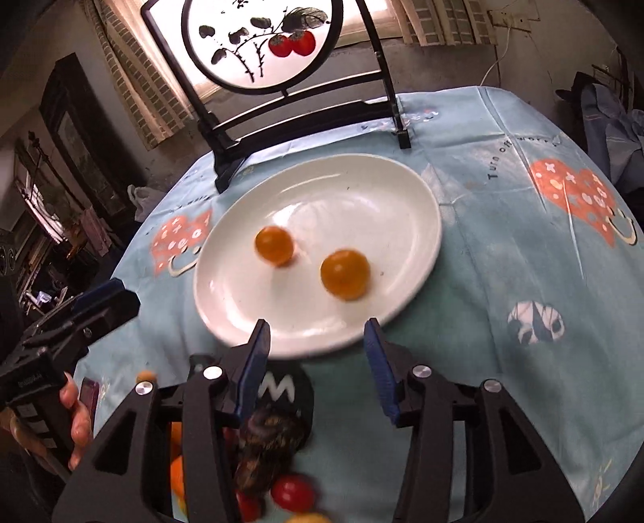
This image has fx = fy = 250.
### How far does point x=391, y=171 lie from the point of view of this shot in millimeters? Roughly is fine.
253 mm

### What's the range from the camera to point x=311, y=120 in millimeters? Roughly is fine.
383 mm

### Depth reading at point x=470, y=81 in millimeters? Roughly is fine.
642 mm

